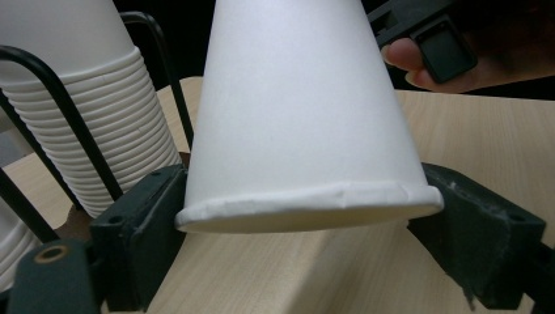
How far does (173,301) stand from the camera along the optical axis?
0.15 m

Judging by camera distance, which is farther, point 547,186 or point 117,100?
point 547,186

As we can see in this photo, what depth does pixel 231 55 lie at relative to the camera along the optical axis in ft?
0.27

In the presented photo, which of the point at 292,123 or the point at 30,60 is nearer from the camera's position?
the point at 292,123

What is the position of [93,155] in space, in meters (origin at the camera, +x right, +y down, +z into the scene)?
(-0.095, -0.001, 0.147)

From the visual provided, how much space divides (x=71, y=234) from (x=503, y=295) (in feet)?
0.75

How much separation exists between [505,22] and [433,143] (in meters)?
0.13

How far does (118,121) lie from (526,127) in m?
0.33

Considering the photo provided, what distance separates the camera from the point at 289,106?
0.07 meters

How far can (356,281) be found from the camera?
0.15m

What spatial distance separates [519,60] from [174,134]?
0.30 m

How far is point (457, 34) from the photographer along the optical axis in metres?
0.12

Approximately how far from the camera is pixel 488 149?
0.759ft

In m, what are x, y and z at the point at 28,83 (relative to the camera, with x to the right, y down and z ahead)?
(-0.122, -0.036, 0.138)

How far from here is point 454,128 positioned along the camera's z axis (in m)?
0.26

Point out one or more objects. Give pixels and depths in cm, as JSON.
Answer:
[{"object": "cup", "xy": [301, 118], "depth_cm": 7.0}]

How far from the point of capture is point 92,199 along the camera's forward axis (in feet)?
0.60

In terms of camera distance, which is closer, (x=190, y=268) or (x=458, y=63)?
(x=458, y=63)
